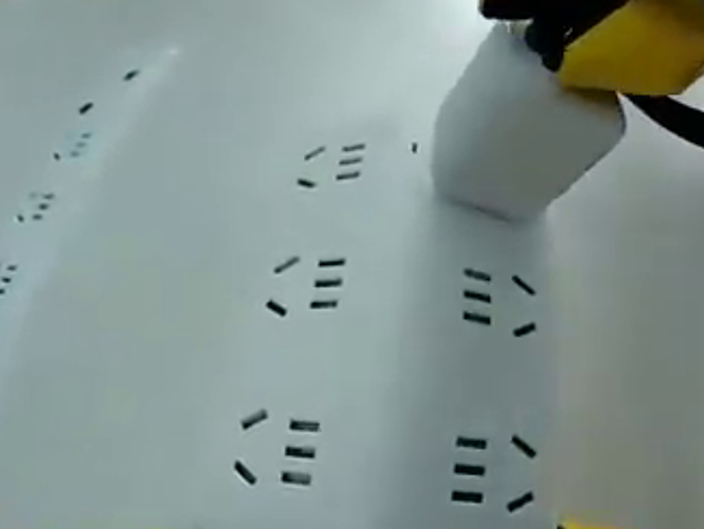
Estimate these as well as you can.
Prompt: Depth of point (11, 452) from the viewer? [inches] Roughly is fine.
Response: 5

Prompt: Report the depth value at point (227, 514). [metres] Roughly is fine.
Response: 0.10

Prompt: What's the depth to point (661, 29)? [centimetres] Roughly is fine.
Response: 7

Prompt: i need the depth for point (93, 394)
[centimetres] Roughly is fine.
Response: 14

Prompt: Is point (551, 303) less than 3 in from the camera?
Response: no

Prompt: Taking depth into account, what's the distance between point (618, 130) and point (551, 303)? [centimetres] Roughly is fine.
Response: 5

